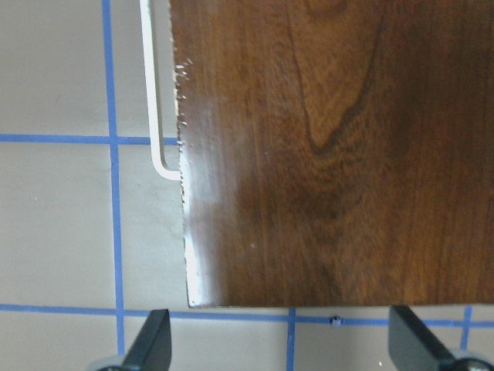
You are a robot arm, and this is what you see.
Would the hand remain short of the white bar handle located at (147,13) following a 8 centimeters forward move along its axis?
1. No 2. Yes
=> 2
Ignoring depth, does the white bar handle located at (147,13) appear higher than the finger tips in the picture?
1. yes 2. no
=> 1
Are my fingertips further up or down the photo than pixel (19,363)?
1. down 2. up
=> 2
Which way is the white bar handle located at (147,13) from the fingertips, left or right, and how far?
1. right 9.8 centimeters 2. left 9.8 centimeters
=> 2
